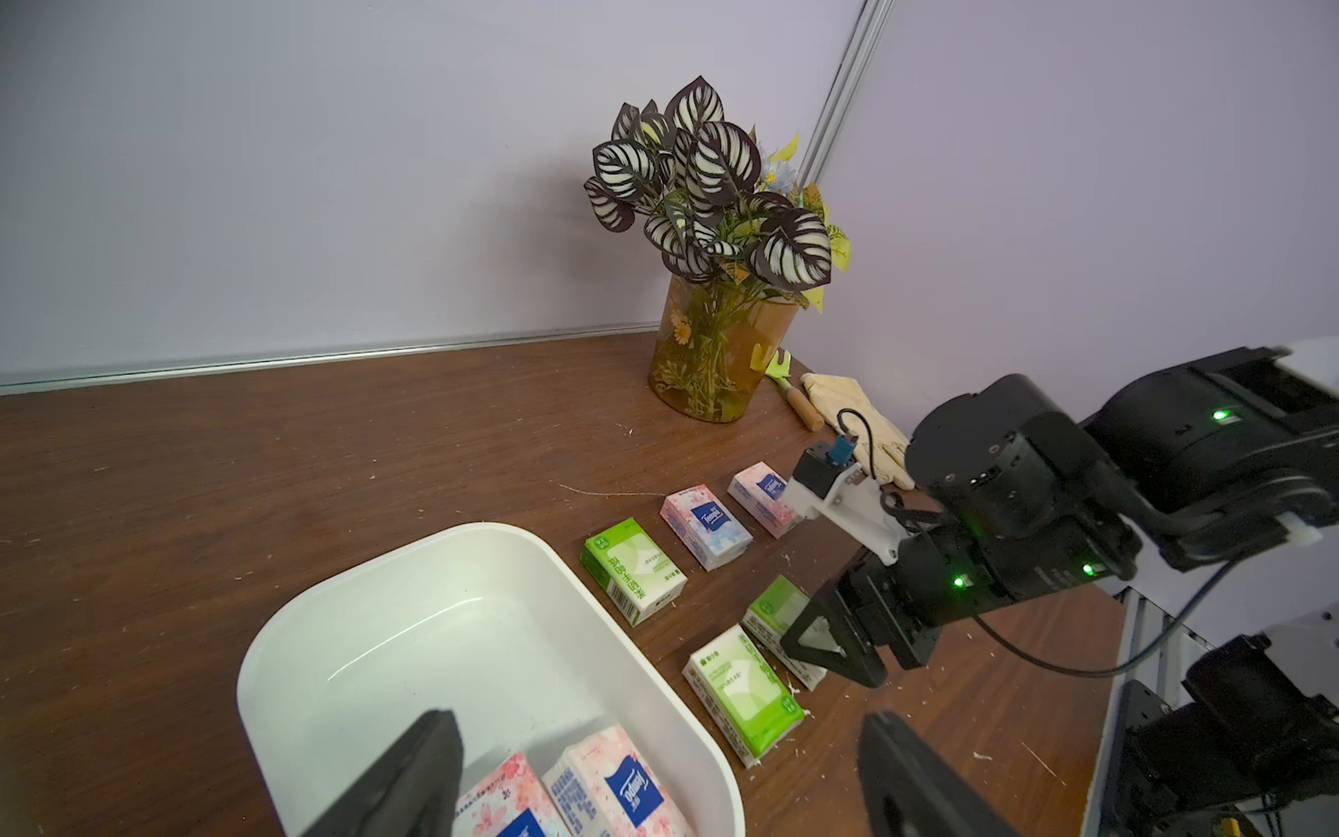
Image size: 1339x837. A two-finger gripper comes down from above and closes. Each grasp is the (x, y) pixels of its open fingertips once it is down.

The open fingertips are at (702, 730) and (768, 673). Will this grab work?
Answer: Yes

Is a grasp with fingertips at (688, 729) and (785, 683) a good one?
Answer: No

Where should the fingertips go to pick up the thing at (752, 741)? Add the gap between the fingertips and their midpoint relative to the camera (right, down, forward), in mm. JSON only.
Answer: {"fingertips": [[692, 648], [777, 763]], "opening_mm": 88, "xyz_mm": [44, 167, 333]}

